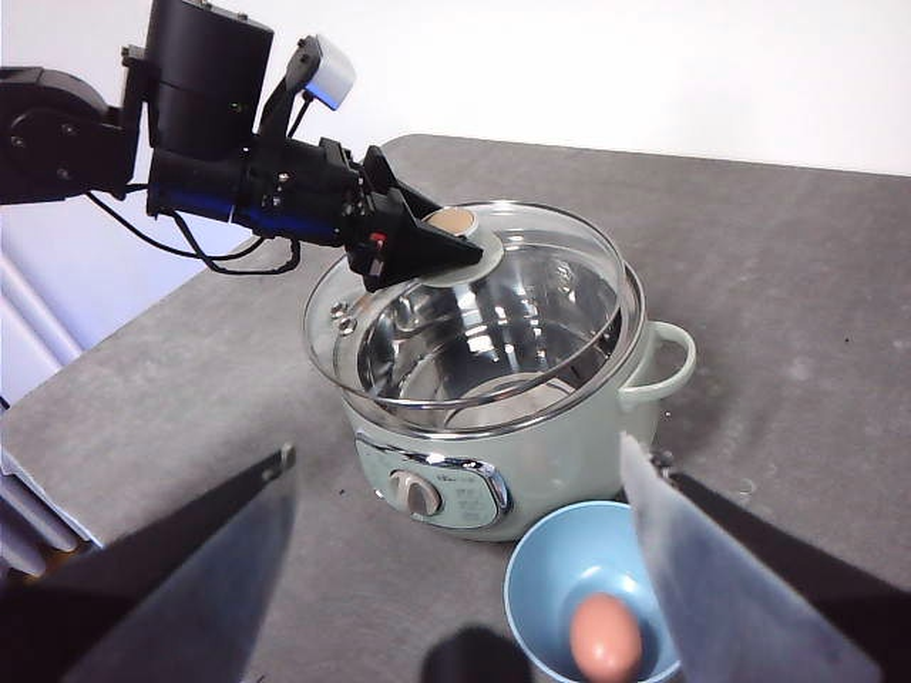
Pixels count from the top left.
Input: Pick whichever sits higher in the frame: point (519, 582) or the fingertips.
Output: the fingertips
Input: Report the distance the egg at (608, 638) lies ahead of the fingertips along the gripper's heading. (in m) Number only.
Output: 0.175
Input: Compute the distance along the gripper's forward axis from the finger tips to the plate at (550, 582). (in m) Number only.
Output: 0.225
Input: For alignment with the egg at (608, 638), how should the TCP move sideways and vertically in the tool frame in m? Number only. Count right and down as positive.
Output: [+0.084, +0.229]
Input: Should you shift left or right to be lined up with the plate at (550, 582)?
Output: right
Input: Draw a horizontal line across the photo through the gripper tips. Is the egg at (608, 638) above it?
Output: no
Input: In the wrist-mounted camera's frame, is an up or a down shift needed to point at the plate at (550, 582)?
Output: down
